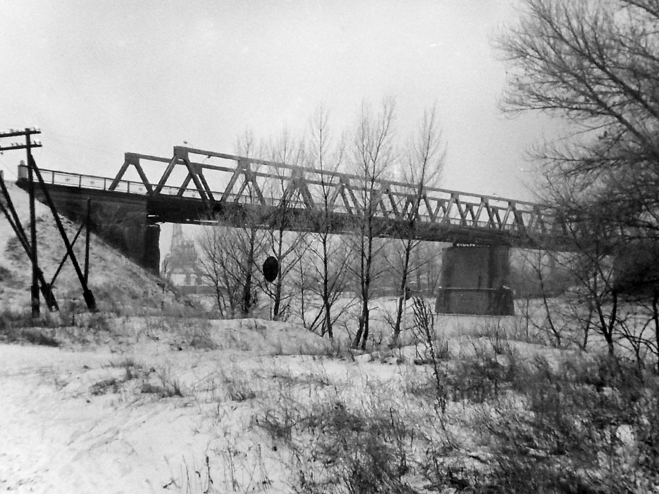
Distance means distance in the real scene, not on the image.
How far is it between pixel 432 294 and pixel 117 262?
2352cm

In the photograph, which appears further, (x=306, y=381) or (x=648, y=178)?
(x=648, y=178)

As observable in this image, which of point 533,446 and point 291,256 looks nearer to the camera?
point 533,446

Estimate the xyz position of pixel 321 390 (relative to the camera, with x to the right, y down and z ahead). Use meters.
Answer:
(-0.12, 2.20, 6.52)

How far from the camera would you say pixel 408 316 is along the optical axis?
1919cm

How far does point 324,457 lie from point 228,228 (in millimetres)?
19588

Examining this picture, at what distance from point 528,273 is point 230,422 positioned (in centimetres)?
2539

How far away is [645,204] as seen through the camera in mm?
9891

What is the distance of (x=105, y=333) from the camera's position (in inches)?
519

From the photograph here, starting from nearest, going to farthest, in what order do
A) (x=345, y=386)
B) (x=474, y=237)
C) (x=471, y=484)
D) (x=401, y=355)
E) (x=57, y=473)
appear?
(x=471, y=484) < (x=57, y=473) < (x=345, y=386) < (x=401, y=355) < (x=474, y=237)

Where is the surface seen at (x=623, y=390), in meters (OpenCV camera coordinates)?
(3.68, 1.79, 5.33)

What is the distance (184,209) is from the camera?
102 ft

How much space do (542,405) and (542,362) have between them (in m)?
2.32

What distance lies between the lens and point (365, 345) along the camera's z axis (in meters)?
15.1

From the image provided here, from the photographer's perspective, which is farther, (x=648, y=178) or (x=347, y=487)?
(x=648, y=178)

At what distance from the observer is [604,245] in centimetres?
1088

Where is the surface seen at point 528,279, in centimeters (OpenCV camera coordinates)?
(1195, 196, 2561)

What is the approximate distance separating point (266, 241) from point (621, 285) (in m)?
15.5

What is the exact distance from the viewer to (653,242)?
1031 cm

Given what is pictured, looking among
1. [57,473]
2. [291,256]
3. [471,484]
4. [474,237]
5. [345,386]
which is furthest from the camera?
[474,237]

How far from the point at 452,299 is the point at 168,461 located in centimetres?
4011

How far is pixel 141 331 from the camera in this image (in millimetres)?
13406

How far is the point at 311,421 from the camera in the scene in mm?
5148
